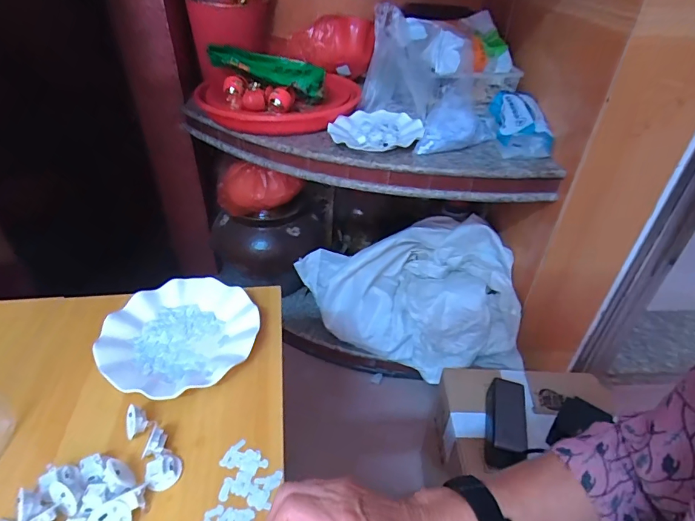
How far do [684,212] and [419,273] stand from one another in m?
0.539

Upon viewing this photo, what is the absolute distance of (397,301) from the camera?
99.7cm

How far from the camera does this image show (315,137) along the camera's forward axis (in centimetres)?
87.8

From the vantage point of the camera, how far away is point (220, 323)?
55.9 cm

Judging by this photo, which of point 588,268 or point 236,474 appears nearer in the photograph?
point 236,474

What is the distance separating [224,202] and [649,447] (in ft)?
3.175

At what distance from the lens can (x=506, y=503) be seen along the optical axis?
347 mm

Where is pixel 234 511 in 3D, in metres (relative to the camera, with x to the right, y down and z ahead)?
(-0.101, 0.225, 0.381)

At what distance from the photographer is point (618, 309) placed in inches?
36.87

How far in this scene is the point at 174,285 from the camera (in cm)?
59.1

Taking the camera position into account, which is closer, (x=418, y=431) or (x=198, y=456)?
(x=198, y=456)

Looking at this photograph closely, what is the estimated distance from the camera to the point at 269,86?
95.7 centimetres

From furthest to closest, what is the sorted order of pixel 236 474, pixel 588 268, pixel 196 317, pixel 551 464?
pixel 588 268 > pixel 196 317 > pixel 236 474 > pixel 551 464

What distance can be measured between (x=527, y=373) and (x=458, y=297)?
0.716ft

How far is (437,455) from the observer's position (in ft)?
2.596

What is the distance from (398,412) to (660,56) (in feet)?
2.777

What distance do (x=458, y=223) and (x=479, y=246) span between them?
0.084 m

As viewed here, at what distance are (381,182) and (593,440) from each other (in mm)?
553

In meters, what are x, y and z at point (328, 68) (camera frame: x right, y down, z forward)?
(-0.051, -0.522, 1.159)

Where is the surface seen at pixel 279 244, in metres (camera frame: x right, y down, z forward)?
(-0.173, -0.041, 1.077)

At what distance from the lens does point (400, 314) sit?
38.78 inches

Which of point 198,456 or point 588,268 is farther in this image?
point 588,268

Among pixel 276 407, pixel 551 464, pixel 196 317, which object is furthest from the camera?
pixel 196 317
